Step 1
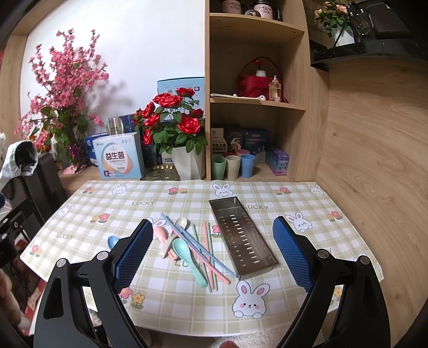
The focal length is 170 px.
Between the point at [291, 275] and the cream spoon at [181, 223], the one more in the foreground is the point at [291, 275].
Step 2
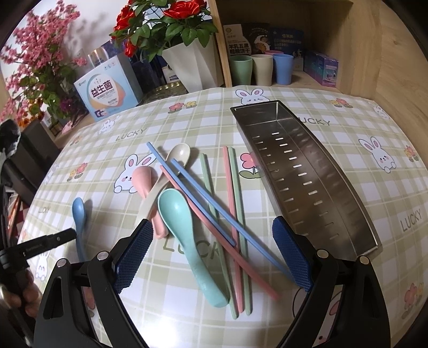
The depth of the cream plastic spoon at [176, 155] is 10.1 in.
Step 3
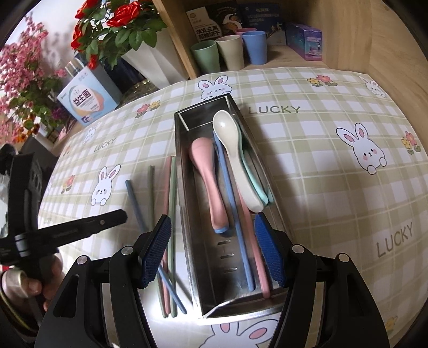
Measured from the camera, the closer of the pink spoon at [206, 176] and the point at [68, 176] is the pink spoon at [206, 176].
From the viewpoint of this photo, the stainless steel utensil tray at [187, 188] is 7.2 in away.
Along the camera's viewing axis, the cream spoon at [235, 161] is 7.5 in out.
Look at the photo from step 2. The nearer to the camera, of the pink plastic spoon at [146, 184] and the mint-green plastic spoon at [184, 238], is the mint-green plastic spoon.
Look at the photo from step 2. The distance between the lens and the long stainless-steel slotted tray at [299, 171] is 8.1 in.
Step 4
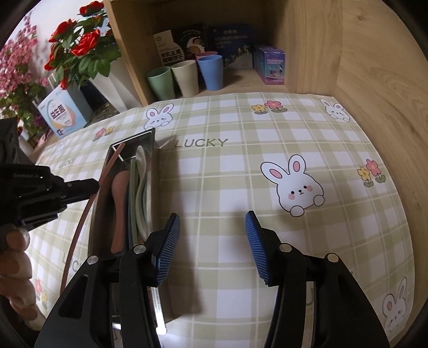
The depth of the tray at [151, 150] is 9.0 in.
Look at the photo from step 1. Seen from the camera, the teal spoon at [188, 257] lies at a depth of 14.4 in.
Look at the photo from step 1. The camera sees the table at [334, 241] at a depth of 15.0 in.
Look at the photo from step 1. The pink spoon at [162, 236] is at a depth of 16.8 in.
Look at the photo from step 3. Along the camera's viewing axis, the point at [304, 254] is 2.7 in out.
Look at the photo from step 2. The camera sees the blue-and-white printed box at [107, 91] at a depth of 19.8 in.
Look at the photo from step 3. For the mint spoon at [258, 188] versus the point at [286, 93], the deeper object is the point at [286, 93].
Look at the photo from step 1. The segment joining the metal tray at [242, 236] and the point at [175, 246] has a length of 7.4 in.
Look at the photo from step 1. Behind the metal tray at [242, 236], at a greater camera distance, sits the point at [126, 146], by 11.6 in.
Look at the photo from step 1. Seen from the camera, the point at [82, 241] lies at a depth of 15.0 in.
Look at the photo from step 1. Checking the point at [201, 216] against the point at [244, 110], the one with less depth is the point at [201, 216].
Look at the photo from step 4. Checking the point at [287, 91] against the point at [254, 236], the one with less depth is the point at [254, 236].
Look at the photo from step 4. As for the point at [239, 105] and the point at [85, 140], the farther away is the point at [85, 140].
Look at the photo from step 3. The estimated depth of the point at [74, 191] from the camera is 12.7 in.
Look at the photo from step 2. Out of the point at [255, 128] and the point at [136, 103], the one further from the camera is the point at [136, 103].
